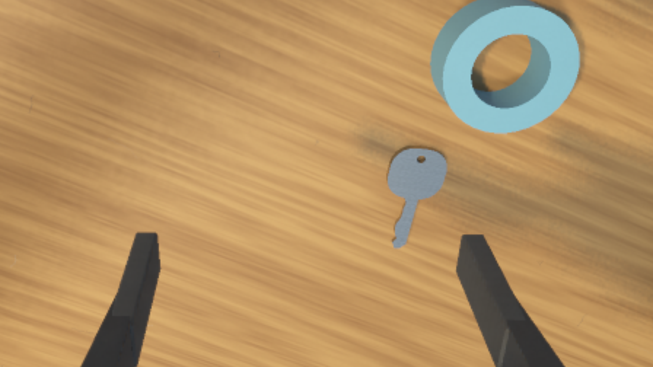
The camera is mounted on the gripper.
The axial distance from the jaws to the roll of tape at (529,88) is 12.0 centimetres.
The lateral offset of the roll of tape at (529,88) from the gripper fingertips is 10.1 centimetres to the right.
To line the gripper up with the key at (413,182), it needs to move 5.9 centimetres to the right.
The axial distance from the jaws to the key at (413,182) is 12.5 centimetres.
